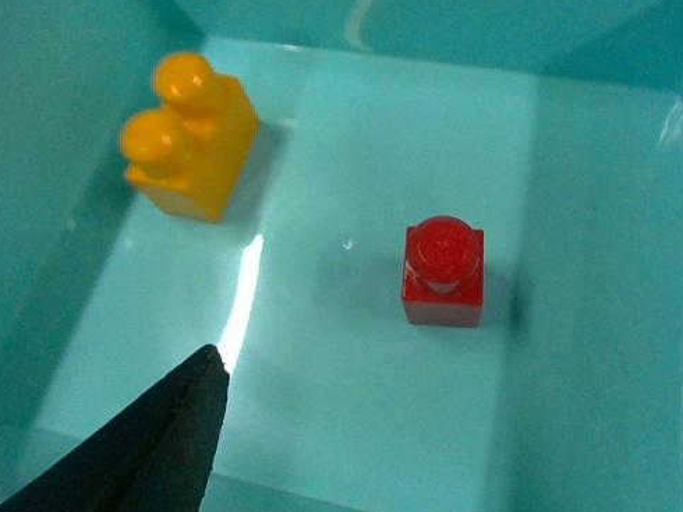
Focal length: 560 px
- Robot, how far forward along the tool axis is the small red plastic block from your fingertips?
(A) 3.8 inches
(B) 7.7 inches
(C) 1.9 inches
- A
